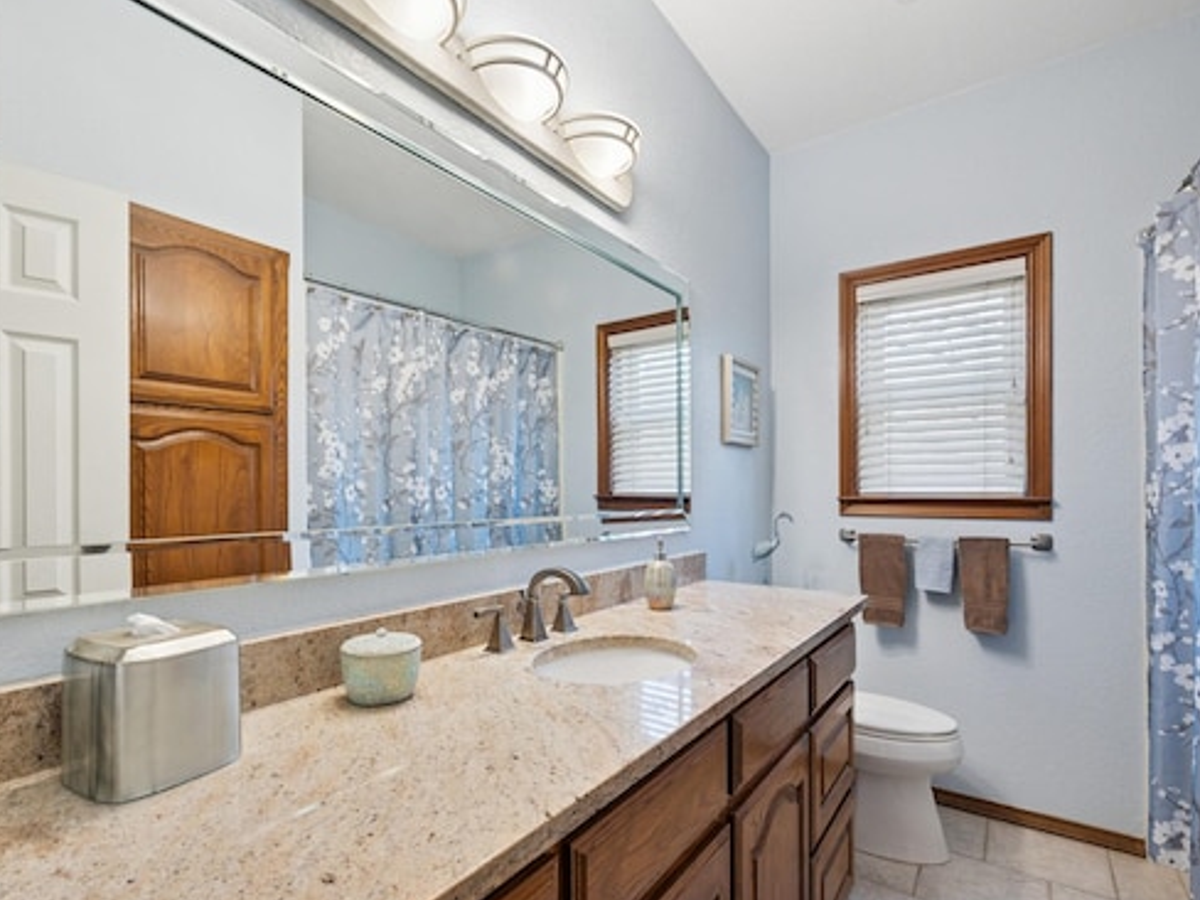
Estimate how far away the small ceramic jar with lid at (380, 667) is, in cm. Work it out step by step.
Opposite edges: (340, 665), (420, 665)
Actual size ≈ 11.4 cm
Size in the image = 420 − 340 = 80 px
Focal length ≈ 650 px
Distance from the camera = focal length × actual size / size in the image = 650 × 11.4 / 80 = 92.6 cm
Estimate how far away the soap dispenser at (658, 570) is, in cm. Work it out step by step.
Opposite edges: (660, 539), (660, 611)
Actual size ≈ 18.0 cm
Size in the image = 611 − 539 = 72 px
Distance from the camera = focal length × actual size / size in the image = 650 × 18.0 / 72 = 162.5 cm
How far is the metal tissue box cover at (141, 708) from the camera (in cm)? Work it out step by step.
Opposite edges: (142, 613), (142, 799)
Actual size ≈ 19.1 cm
Size in the image = 799 − 613 = 186 px
Distance from the camera = focal length × actual size / size in the image = 650 × 19.1 / 186 = 66.7 cm
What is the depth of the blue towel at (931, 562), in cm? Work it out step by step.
Opposite edges: (933, 536), (933, 594)
Actual size ≈ 20.6 cm
Size in the image = 594 − 536 = 58 px
Distance from the camera = focal length × actual size / size in the image = 650 × 20.6 / 58 = 230.9 cm
